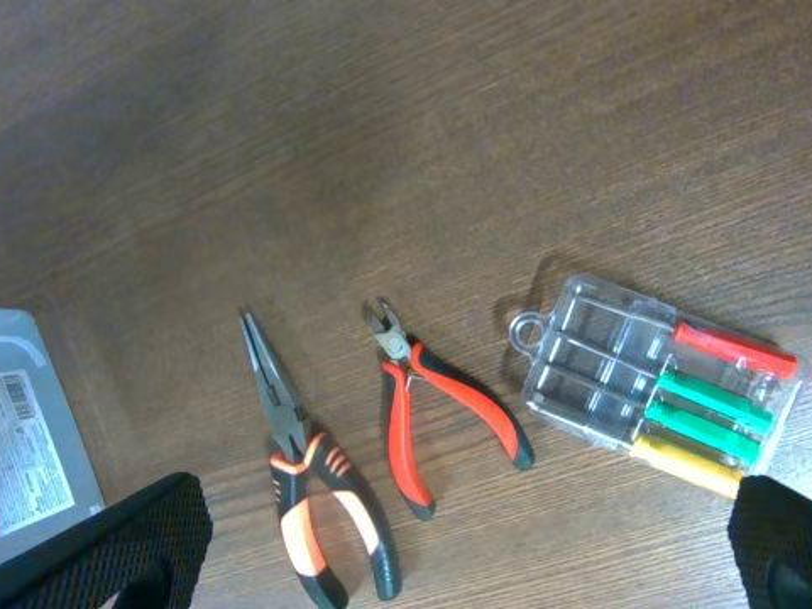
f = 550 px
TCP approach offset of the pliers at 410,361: 16.8 centimetres
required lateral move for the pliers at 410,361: Left
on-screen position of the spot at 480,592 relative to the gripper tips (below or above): Below
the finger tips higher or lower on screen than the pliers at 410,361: Lower
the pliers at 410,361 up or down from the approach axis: Down
